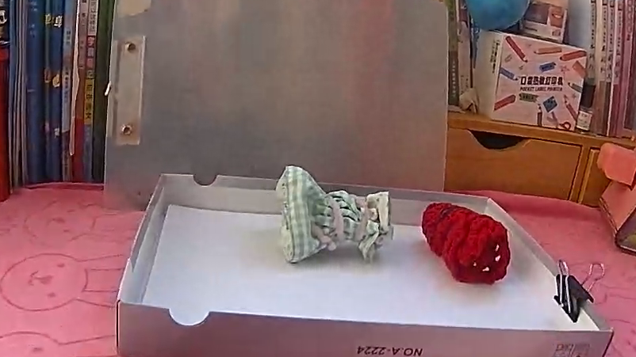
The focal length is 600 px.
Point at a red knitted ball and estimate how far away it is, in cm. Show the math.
Pixel: (471, 241)
Opposite edges: (453, 275), (475, 211)
Span in pixels = √((475 − 453)² + (275 − 211)²) = 68 px
Actual span ≈ 5.2 cm
Distance = focal length × actual span ÷ span in pixels = 600 × 5.2 ÷ 68 = 45.9 cm
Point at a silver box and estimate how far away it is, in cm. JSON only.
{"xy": [211, 290], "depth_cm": 39.3}
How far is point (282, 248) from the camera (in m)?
0.460
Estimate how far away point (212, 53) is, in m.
0.517
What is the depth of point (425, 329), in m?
0.312
